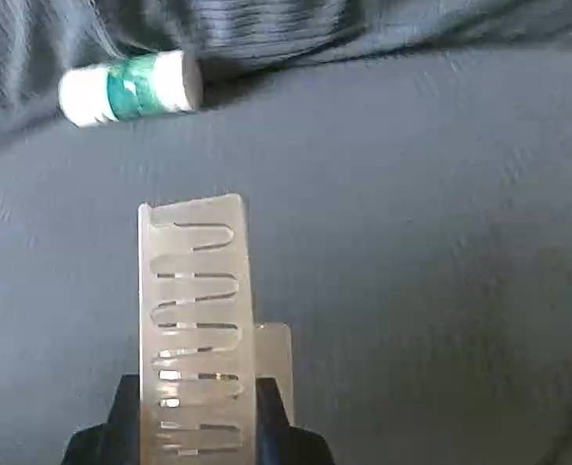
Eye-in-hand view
**Question:** What depth does the camera see the grey sofa seat located at (397, 245) at? Reply in plain English.
**Answer:** From the lens, the grey sofa seat located at (397, 245) is about 0.204 m away.

**Question:** Let me know the depth of pixel (321, 234). Reply in plain English.
**Answer:** Along the camera's viewing axis, pixel (321, 234) is 0.212 m out.

**Question:** How far into the scene is pixel (171, 16), counting from the camera? Reply in plain English.
**Answer:** The range from the camera to pixel (171, 16) is 0.260 m.

**Question:** which one is more distant pixel (92, 413) or pixel (296, 137)
Reply in plain English.
**Answer:** Between pixel (92, 413) and pixel (296, 137), the object deeper in the scene is pixel (296, 137).

**Question:** Check whether the distance from the camera to pixel (366, 324) exceeds 0.08 m. Write 1 for yes and 0 for no.
**Answer:** 1

